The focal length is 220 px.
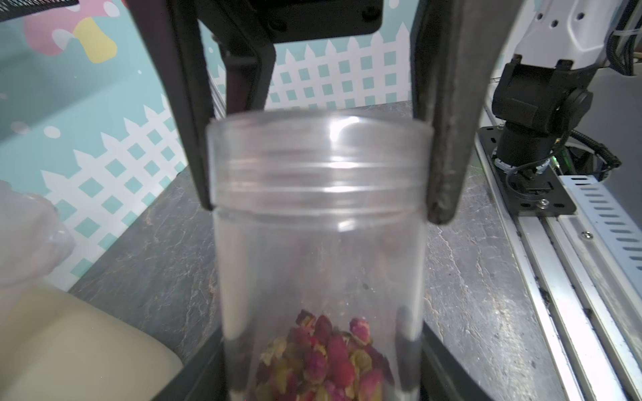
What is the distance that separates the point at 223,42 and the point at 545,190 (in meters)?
0.402

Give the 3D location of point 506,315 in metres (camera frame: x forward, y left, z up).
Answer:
(0.231, -0.188, -0.118)

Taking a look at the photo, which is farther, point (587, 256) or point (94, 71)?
point (94, 71)

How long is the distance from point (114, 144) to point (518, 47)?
0.758 metres

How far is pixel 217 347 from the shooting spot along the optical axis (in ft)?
0.222

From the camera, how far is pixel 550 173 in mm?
320

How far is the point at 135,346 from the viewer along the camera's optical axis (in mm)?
190

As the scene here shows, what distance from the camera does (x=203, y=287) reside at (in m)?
0.338

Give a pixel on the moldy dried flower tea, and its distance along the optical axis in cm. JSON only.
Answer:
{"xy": [323, 357], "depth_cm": 5.6}

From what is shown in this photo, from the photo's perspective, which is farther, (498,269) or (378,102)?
(378,102)

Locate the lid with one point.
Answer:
(319, 138)

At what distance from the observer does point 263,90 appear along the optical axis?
102 millimetres

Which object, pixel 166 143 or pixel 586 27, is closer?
pixel 586 27

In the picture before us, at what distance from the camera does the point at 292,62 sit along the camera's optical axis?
0.643 meters

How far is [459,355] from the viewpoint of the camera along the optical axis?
0.717 ft

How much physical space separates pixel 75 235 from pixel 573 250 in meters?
0.817

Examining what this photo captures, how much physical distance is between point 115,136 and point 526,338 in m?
0.786

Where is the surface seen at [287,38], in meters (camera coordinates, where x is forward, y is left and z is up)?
(0.104, 0.017, 0.068)

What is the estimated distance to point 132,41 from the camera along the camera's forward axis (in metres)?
0.550
